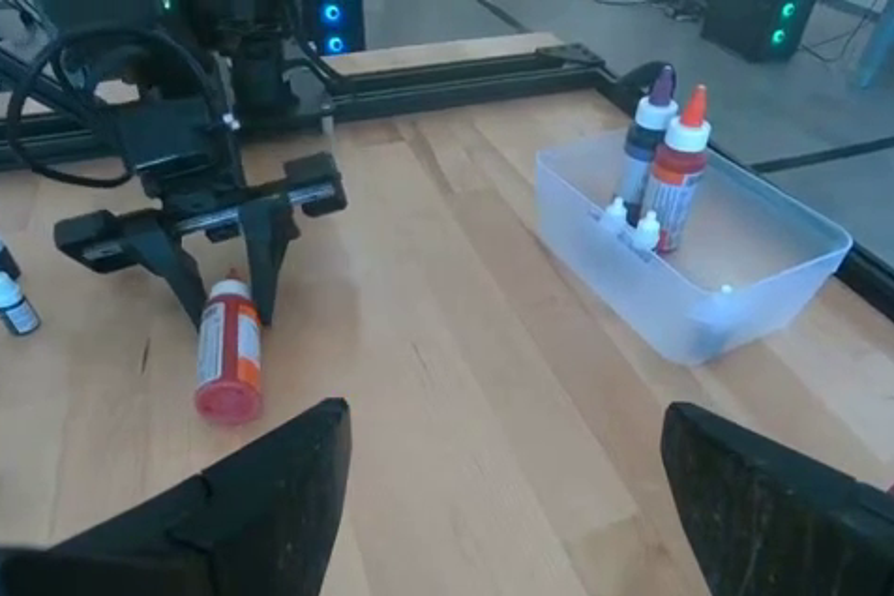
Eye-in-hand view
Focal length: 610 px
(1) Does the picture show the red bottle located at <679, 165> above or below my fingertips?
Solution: The red bottle located at <679, 165> appears above the fingertips in the picture.
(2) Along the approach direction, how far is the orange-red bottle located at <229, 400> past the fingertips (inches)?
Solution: That'd be 8.1 inches.
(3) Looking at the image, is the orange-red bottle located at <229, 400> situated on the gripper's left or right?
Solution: The answer is left.
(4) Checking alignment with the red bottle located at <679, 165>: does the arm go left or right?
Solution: Right, that's it.
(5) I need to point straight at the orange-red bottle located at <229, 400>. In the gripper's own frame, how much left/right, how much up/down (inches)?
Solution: Move the gripper 5.3 inches left and 3.8 inches down.
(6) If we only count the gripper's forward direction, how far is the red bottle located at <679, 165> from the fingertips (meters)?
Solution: Close to 0.344 meters.
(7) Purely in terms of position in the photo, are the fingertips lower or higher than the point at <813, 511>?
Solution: In the photo, the fingertips appear higher than the point at <813, 511>.
